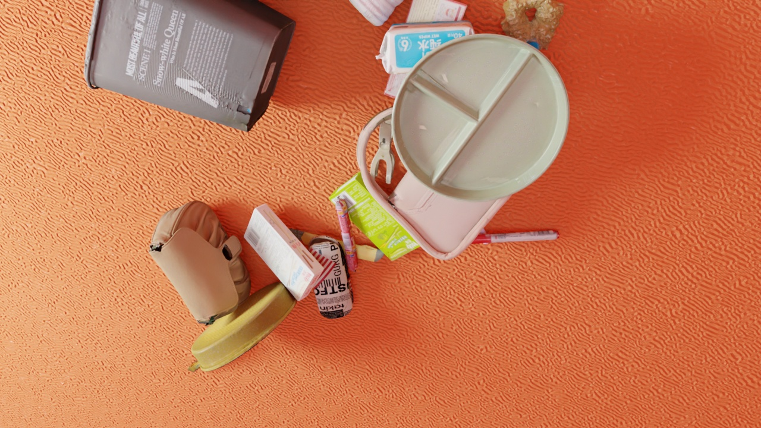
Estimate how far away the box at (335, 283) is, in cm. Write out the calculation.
Edge pixels: (322, 235), (338, 317)
Real size across the line of sight ~ 14.8 cm
Size in the image = sqrt((338 - 322)**2 + (317 - 235)**2) = 84 px
Focal length ~ 550 px
Distance = focal length * real size / size in the image = 550 * 14.8 / 84 = 96.9 cm
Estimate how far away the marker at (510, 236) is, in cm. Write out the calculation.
Edge pixels: (475, 238), (558, 235)
Real size across the line of sight ~ 13.6 cm
Size in the image = sqrt((558 - 475)**2 + (238 - 235)**2) = 83 px
Distance = focal length * real size / size in the image = 550 * 13.6 / 83 = 90.1 cm
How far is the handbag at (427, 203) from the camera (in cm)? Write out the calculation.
Edge pixels: (358, 136), (482, 230)
Real size across the line of sight ~ 23.3 cm
Size in the image = sqrt((482 - 358)**2 + (230 - 136)**2) = 156 px
Distance = focal length * real size / size in the image = 550 * 23.3 / 156 = 82.1 cm
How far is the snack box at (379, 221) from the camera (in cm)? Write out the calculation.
Edge pixels: (343, 184), (402, 256)
Real size across the line of sight ~ 15.4 cm
Size in the image = sqrt((402 - 343)**2 + (256 - 184)**2) = 93 px
Distance = focal length * real size / size in the image = 550 * 15.4 / 93 = 91.1 cm
